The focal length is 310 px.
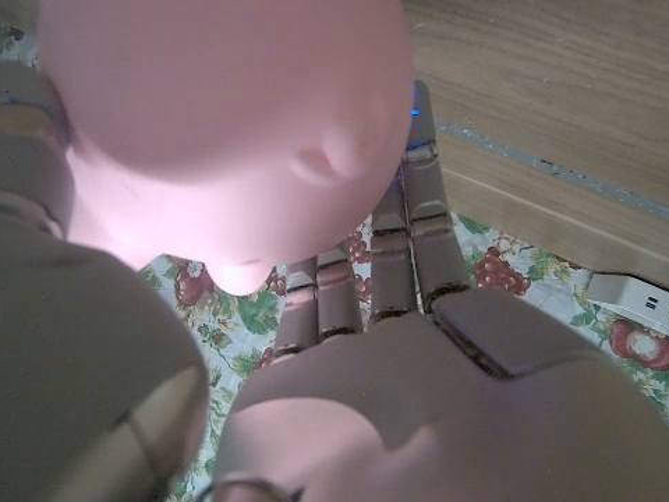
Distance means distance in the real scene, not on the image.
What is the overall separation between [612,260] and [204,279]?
644 millimetres

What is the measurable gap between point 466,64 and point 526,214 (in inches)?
10.60

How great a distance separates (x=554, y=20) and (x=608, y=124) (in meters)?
0.087

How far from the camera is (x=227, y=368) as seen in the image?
563 millimetres

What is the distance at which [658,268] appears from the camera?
0.401 meters

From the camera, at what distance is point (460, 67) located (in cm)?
21.4

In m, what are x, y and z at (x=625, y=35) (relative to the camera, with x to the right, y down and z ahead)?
(0.134, -0.091, 0.151)

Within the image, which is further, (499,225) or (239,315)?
(239,315)

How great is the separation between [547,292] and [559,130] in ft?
1.284

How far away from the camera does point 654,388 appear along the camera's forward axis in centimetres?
51.3

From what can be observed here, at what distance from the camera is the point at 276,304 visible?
0.560 meters

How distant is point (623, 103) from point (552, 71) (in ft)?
0.144

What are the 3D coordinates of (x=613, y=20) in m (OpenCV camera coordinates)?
(0.126, -0.096, 0.147)

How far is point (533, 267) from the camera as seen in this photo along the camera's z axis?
540mm

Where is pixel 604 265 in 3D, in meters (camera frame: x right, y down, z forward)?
(0.403, 0.021, 0.481)

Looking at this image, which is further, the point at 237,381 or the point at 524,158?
the point at 237,381

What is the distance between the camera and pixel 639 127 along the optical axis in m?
0.198

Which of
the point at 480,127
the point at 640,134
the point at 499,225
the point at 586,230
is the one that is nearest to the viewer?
the point at 640,134

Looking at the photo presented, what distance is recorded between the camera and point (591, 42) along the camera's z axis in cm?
16.0

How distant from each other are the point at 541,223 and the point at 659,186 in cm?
18.5

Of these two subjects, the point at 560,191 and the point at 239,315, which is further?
the point at 239,315

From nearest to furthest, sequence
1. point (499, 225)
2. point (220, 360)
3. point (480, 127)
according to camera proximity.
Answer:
point (480, 127) → point (499, 225) → point (220, 360)

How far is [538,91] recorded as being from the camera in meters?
0.204
